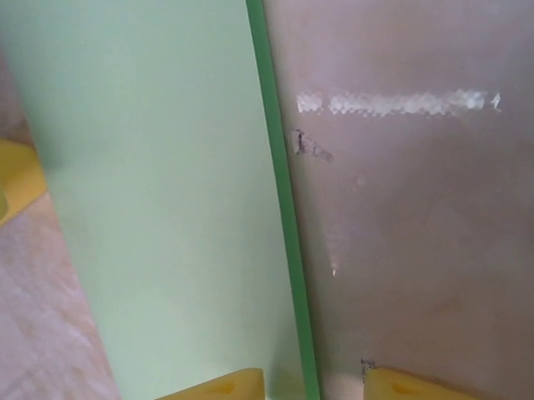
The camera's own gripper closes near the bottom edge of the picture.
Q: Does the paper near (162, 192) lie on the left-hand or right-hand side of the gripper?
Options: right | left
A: left
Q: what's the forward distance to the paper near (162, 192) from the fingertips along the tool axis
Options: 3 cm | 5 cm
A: 3 cm
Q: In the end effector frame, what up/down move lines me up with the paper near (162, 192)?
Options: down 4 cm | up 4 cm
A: up 4 cm
